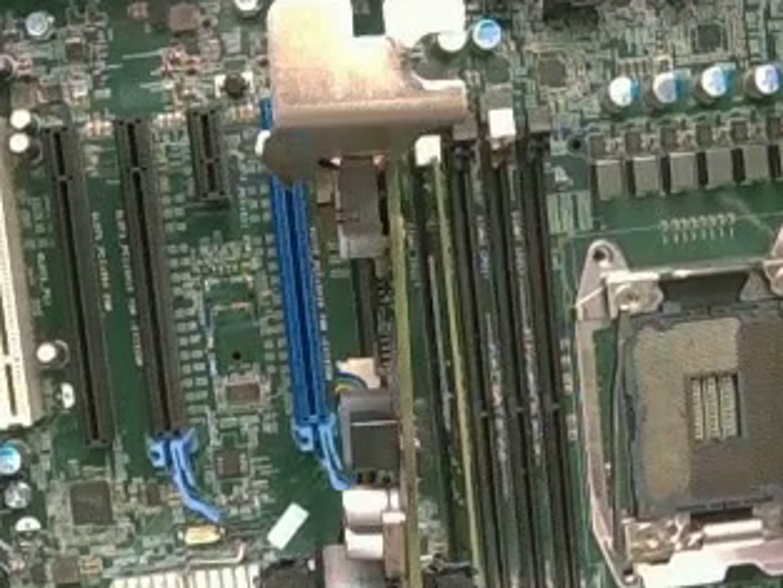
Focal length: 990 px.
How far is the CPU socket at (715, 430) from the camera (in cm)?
28.3
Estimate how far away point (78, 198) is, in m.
0.276
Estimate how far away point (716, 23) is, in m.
0.277
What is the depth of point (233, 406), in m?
0.283
